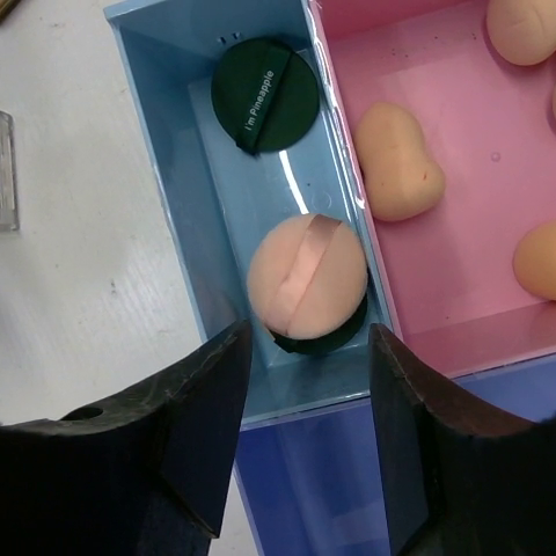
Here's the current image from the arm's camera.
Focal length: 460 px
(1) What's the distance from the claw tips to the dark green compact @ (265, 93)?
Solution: Around 4.9 in to the dark green compact @ (265, 93).
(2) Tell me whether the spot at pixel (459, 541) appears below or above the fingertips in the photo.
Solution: In the photo, the spot at pixel (459, 541) is below the fingertips.
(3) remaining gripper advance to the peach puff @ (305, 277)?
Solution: The peach puff @ (305, 277): 2.0 in.
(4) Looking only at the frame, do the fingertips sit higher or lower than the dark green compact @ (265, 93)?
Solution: In the frame, the fingertips appear lower than the dark green compact @ (265, 93).
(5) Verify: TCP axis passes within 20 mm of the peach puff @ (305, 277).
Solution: no
